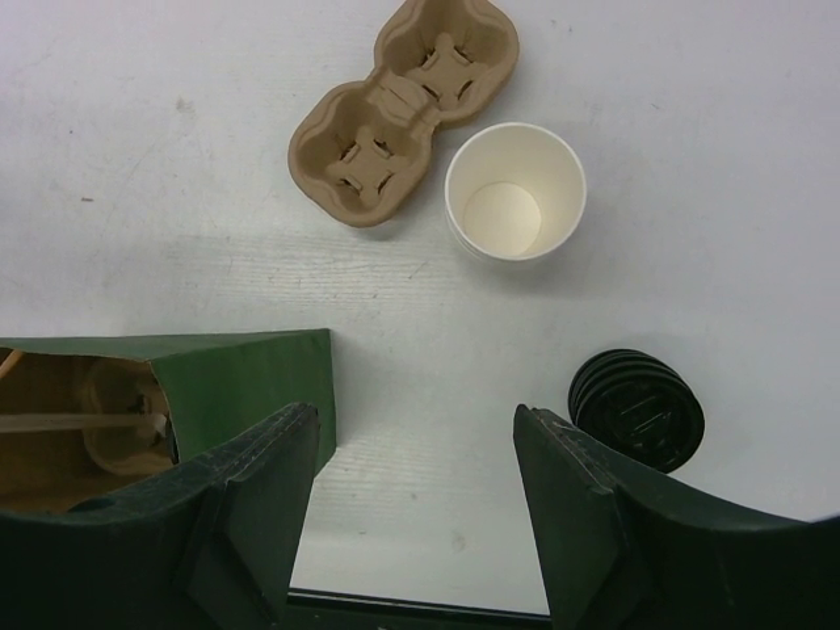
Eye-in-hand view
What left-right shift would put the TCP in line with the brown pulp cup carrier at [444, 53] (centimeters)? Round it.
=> right: 3
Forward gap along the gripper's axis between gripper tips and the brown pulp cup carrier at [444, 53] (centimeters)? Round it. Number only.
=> 39
